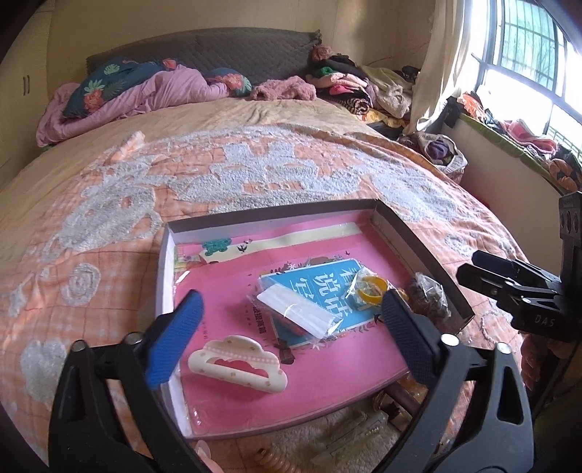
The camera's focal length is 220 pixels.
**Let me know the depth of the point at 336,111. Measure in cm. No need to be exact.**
107 cm

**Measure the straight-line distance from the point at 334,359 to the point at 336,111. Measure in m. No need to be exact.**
1.19 m

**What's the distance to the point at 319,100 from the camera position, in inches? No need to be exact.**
50 in

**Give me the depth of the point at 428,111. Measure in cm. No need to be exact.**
126 cm

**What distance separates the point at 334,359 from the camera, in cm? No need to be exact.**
18 cm

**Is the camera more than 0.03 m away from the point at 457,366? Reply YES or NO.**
YES

